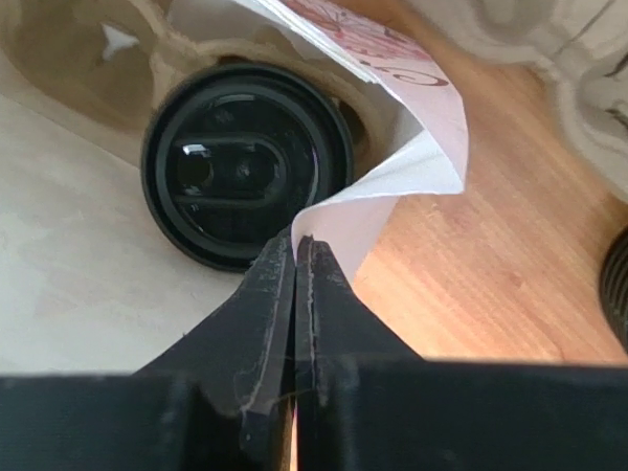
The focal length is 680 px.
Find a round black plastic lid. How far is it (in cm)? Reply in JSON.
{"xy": [249, 150], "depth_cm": 26.2}
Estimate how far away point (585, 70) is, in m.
0.31
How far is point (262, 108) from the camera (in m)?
0.26
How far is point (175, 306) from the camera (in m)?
0.26
